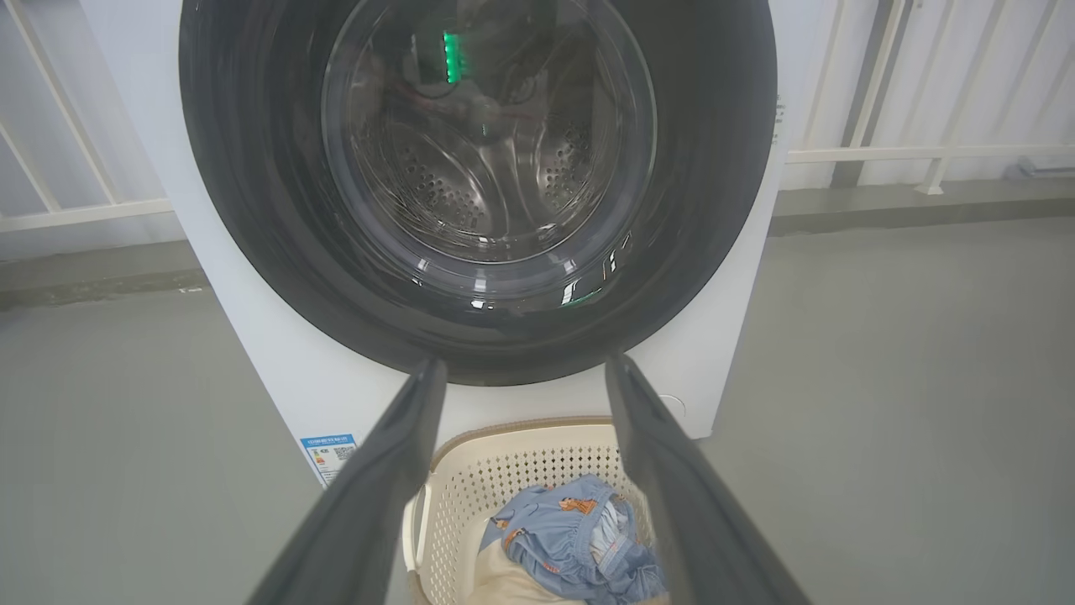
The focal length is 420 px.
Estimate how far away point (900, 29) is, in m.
1.121
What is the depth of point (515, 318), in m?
0.429
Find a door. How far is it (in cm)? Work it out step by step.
Pixel: (252, 209)
Edges: (208, 193), (755, 193)
Size in pixels = 755 - 208 = 547 px
True size: about 46.4 cm
Distance = focal length * true size / size in pixels = 420 * 46.4 / 547 = 35.6 cm
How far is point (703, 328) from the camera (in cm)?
50.0
